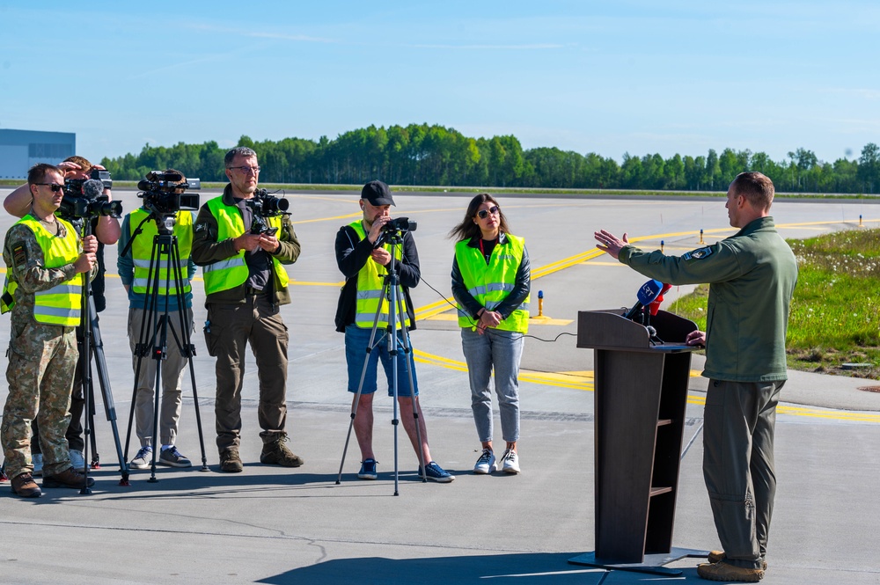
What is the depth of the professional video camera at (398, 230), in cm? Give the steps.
Endpoints: (375, 247), (416, 222)
True size: about 35.5 cm
Size in pixels = sqrt((416 - 375)^2 + (247 - 222)^2) = 48 px
Focal length: about 1050 px
Depth = focal length * true size / size in pixels = 1050 * 35.5 / 48 = 776.6 cm
